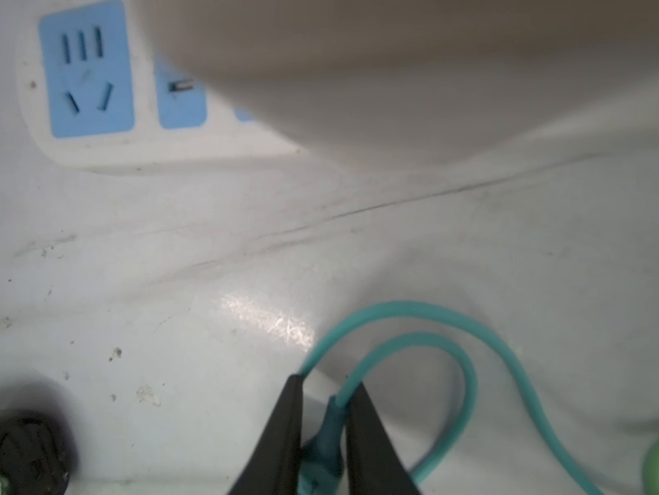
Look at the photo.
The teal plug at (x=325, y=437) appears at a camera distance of 8.5 centimeters.
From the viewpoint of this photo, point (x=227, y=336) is 11.5 centimeters away.
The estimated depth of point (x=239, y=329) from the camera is 11.3 centimeters.
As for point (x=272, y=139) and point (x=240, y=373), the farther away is point (x=240, y=373).
